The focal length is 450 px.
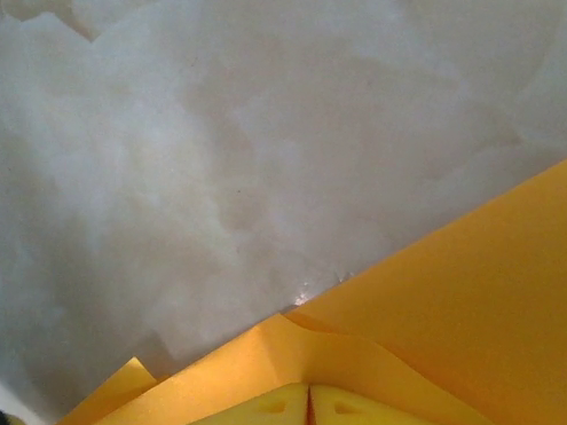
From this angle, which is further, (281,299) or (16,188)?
(16,188)

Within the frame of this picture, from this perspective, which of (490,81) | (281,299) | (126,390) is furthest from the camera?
(126,390)

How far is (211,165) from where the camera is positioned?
0.096 meters

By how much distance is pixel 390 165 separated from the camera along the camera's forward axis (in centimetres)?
7.7

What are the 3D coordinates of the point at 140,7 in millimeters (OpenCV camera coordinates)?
(-31, -44, 101)

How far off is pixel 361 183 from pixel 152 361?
0.237 feet

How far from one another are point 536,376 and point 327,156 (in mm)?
51

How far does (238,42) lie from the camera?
89mm

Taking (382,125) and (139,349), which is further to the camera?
(139,349)

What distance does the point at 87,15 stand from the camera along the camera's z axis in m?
0.109

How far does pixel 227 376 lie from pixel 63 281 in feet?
0.199

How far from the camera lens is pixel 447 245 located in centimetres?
7.3

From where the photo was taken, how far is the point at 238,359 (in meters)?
0.096

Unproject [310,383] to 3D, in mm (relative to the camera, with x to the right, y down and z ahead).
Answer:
(5, 34, 87)

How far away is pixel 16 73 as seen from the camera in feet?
0.414

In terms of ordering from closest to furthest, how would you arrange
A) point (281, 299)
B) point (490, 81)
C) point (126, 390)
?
1. point (490, 81)
2. point (281, 299)
3. point (126, 390)

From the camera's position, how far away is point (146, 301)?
0.369ft

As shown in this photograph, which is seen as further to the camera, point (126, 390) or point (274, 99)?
point (126, 390)

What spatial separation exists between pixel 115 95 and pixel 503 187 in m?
0.086

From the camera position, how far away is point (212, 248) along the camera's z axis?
99 mm

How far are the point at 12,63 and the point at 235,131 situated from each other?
0.075 meters

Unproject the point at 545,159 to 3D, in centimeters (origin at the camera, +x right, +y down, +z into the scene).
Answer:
(3.9, -0.8, 6.4)
